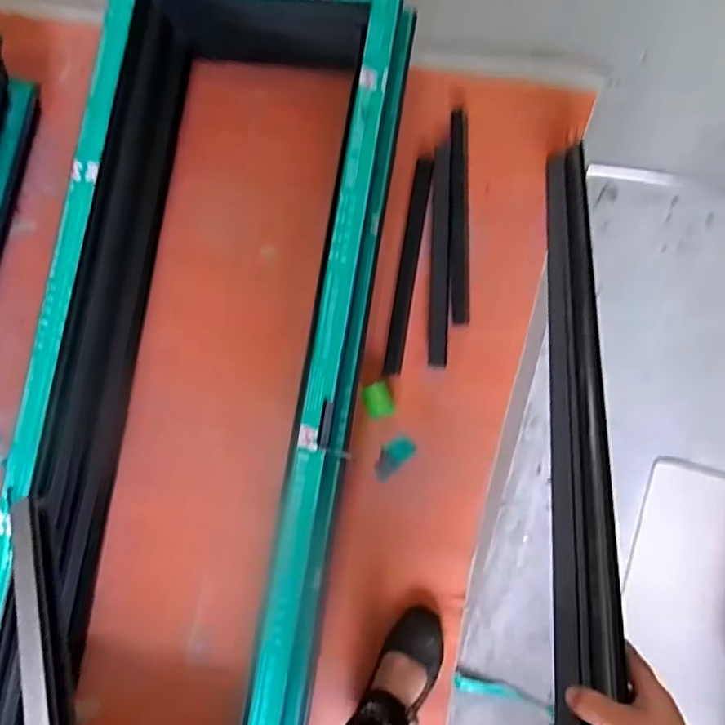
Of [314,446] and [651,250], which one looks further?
[651,250]

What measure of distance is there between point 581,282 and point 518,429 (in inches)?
12.39

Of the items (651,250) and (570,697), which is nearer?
(570,697)

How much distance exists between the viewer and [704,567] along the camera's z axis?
3.346ft

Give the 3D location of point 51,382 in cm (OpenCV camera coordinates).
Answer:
(-47.8, 3.1, 95.7)

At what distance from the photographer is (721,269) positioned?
106.7cm

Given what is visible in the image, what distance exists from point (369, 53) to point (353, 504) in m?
0.724

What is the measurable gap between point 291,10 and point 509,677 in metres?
1.190

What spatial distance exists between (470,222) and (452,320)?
17.8 cm

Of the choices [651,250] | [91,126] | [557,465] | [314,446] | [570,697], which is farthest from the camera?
[651,250]

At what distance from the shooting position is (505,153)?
111.5 centimetres

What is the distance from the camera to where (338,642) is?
1008 mm

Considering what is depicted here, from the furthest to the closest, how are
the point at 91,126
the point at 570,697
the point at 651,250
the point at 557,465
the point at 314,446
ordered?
the point at 651,250 → the point at 91,126 → the point at 314,446 → the point at 557,465 → the point at 570,697

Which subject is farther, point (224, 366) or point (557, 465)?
point (224, 366)

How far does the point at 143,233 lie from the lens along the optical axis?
1093 mm

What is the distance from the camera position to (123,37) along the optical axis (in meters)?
1.012

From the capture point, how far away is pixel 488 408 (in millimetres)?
1062

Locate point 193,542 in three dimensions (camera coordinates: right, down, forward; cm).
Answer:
(-31.3, 33.2, 114.8)

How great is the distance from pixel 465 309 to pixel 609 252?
281 mm

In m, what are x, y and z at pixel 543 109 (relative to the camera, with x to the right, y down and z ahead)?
(0.319, -0.446, 1.099)

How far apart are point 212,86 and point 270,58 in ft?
0.399

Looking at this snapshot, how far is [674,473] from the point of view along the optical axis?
1.084 m

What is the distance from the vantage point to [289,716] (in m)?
0.892
